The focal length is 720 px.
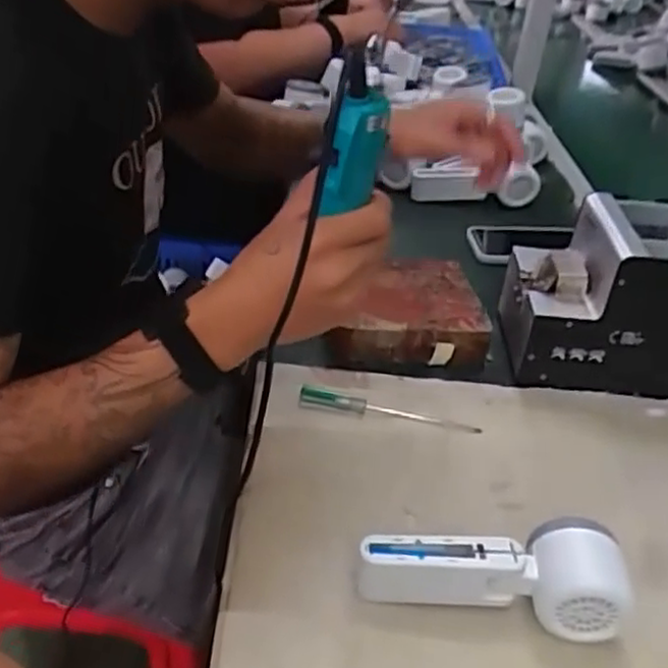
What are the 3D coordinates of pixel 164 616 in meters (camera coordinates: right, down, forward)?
(-0.158, 0.262, 0.688)

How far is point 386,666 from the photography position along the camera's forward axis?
444mm

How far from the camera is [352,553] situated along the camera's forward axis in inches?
19.64

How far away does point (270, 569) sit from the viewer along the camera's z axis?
48.4 centimetres

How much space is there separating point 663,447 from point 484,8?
1.49 m

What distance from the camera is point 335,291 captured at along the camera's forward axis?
1.544 feet

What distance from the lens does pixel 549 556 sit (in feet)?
1.54

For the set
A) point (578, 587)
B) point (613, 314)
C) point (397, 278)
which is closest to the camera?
point (578, 587)

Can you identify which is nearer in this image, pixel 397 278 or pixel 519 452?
pixel 519 452

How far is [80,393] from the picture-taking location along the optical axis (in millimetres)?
476

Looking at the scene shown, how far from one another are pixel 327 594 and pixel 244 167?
0.53m

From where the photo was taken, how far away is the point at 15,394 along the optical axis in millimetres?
466

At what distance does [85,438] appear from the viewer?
1.541 ft

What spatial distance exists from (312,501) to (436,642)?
0.407ft

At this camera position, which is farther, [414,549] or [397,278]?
[397,278]

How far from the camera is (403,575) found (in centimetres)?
48.4

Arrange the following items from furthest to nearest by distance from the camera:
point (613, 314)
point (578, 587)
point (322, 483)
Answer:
point (613, 314)
point (322, 483)
point (578, 587)

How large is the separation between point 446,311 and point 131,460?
1.100ft

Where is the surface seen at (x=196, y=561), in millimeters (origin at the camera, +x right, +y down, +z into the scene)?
(-124, 202, 657)

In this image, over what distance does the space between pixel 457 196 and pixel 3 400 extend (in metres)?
0.64

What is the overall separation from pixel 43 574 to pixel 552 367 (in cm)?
51.4

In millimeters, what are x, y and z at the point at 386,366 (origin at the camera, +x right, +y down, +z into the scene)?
(48, 29, 674)

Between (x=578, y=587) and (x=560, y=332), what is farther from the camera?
(x=560, y=332)
